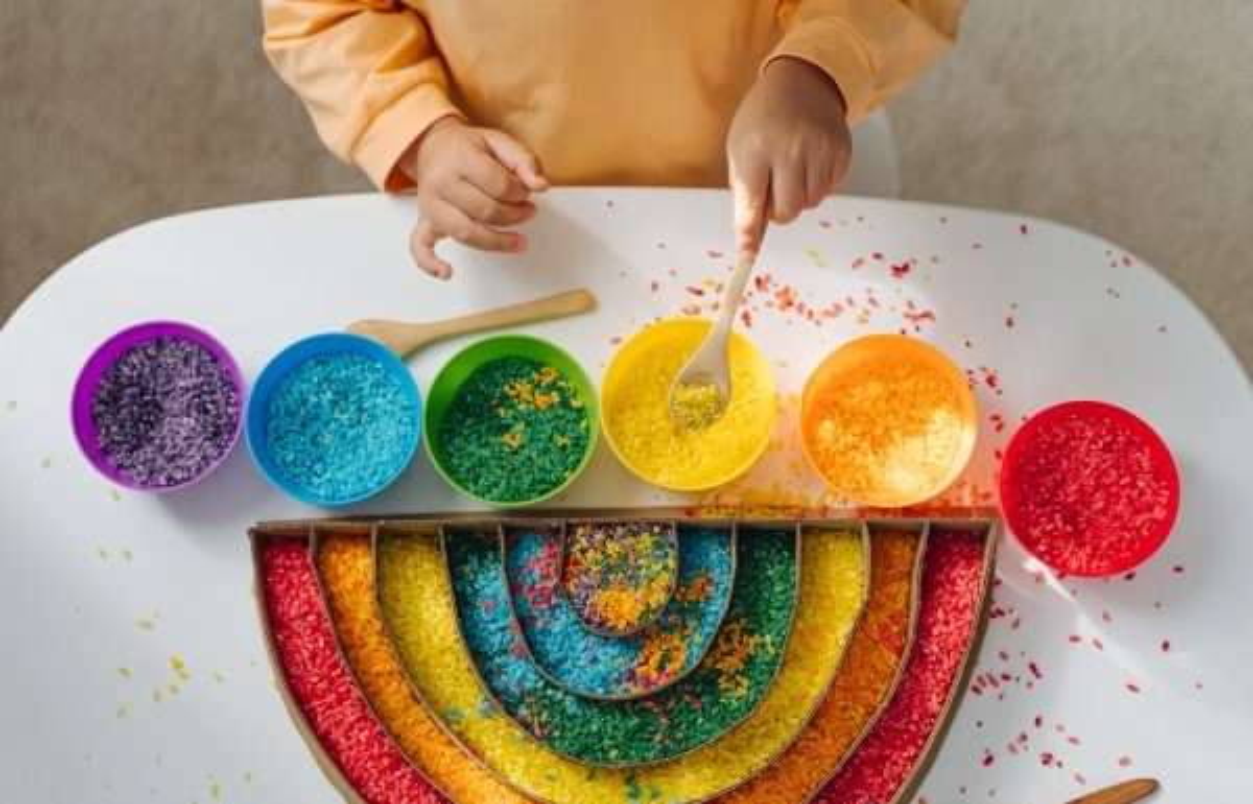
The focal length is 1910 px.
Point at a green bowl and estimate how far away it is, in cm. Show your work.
Position in the image: (464, 374)
Edge pixels: (424, 412), (594, 389)
Size in the image = √((594 - 424)² + (412 - 389)²) = 172 px
Real size ≈ 10.7 cm
Depth = focal length · real size / size in the image = 1910 · 10.7 / 172 = 118.8 cm
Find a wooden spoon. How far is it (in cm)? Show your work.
Position in the image: (473, 322)
Edge pixels: (349, 330), (594, 301)
Size in the image = √((594 - 349)² + (330 - 301)²) = 247 px
Real size ≈ 15.6 cm
Depth = focal length · real size / size in the image = 1910 · 15.6 / 247 = 120.6 cm
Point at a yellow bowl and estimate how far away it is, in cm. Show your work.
Position in the image: (652, 412)
Edge pixels: (604, 376), (767, 443)
Size in the image = √((767 - 604)² + (443 - 376)²) = 176 px
Real size ≈ 11.0 cm
Depth = focal length · real size / size in the image = 1910 · 11.0 / 176 = 119.4 cm
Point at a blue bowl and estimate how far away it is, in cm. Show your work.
Position in the image: (285, 370)
Edge pixels: (255, 462), (395, 356)
Size in the image = √((395 - 255)² + (462 - 356)²) = 176 px
Real size ≈ 11.0 cm
Depth = focal length · real size / size in the image = 1910 · 11.0 / 176 = 119.4 cm
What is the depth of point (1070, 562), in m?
1.168
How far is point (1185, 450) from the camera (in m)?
1.192
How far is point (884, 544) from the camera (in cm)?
117.4
